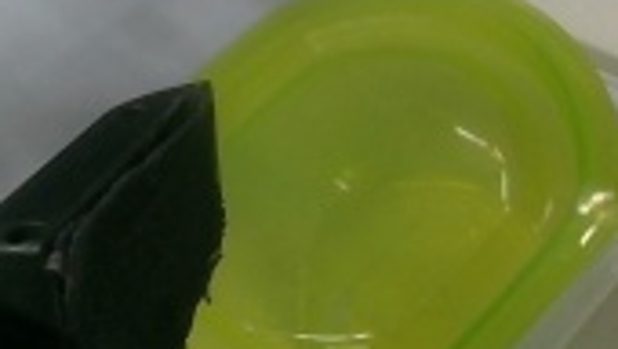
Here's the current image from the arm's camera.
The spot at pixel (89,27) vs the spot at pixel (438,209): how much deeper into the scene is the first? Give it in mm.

157

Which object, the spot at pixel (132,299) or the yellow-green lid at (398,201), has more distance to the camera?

yellow-green lid at (398,201)

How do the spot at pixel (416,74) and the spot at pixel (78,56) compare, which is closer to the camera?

spot at pixel (416,74)

